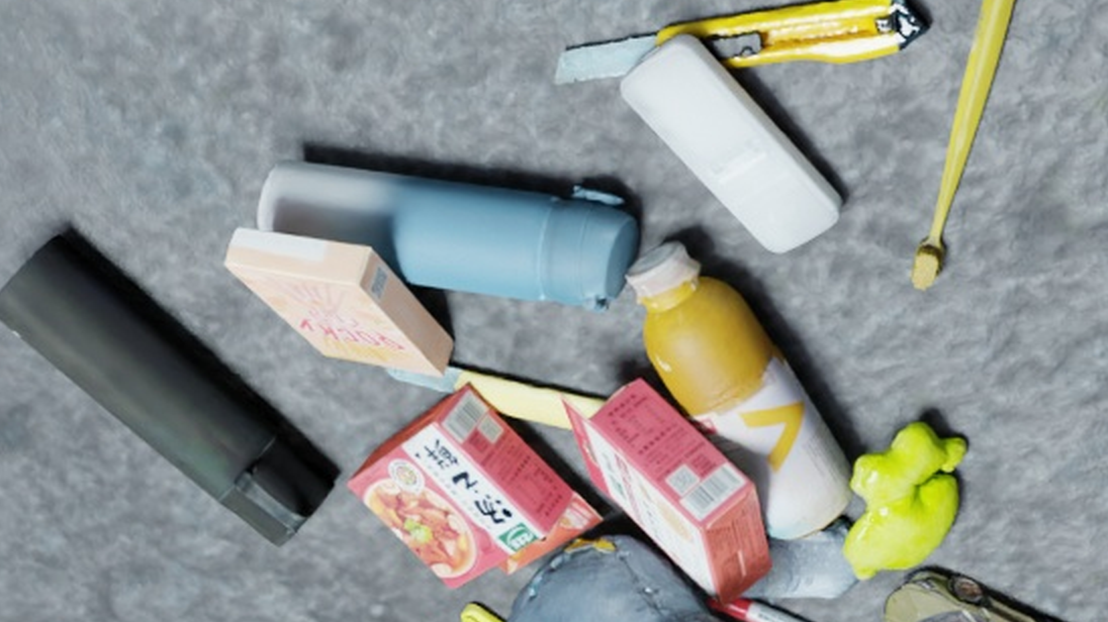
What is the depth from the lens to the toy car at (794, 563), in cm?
117.1
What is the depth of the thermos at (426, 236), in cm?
108.3
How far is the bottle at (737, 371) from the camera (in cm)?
108.0
